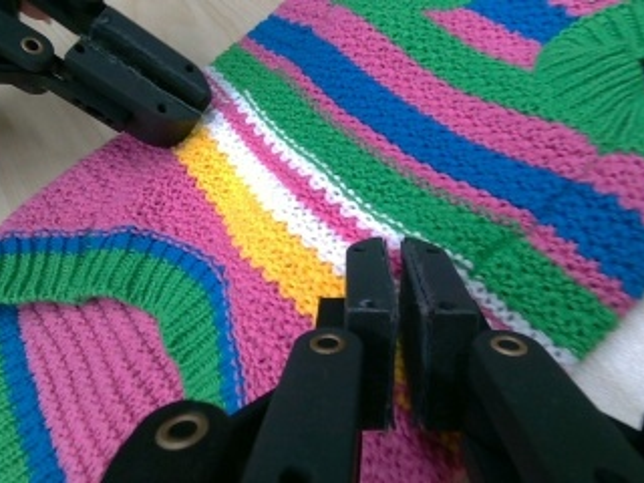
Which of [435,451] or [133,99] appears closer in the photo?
[435,451]

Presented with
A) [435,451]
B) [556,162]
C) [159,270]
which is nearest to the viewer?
[435,451]

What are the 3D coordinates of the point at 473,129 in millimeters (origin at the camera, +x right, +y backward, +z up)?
(42, -118, 31)

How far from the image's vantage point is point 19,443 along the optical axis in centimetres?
11.3

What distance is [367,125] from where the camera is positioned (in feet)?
0.430

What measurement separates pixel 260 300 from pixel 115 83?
0.091 metres

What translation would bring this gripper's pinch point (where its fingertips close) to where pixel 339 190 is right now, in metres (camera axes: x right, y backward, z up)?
(-0.011, -0.012, 0.021)

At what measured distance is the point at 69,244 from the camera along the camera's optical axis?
14.8 centimetres

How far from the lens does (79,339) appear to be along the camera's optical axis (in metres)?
0.128

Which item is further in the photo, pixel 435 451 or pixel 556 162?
pixel 556 162

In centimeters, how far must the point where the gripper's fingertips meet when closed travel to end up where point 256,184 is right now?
5.0

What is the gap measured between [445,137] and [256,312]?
70 mm

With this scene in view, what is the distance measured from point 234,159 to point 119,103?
0.133ft

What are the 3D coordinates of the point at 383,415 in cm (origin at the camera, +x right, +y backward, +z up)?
(1.0, -7.2, -2.9)

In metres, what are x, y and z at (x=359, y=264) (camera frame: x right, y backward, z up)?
(0.007, -0.084, -0.004)

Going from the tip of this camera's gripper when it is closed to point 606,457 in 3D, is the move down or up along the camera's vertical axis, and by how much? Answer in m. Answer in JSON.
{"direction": "down", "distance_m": 0.016}

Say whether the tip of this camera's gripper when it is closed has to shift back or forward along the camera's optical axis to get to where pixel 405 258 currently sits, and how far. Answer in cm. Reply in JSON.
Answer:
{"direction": "back", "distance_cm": 2.4}

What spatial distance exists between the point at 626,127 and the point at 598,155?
11 millimetres

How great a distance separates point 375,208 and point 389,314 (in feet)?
0.169

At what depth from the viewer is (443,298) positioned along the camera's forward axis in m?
0.072

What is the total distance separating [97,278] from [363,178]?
8.4cm

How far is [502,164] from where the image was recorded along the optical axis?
10.4cm

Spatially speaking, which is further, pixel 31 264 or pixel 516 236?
pixel 31 264

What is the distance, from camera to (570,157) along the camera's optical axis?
4.12 inches

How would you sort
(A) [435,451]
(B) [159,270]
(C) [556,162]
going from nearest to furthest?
(A) [435,451] < (C) [556,162] < (B) [159,270]

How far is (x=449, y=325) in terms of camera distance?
0.069 meters

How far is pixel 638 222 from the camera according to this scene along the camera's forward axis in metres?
0.080
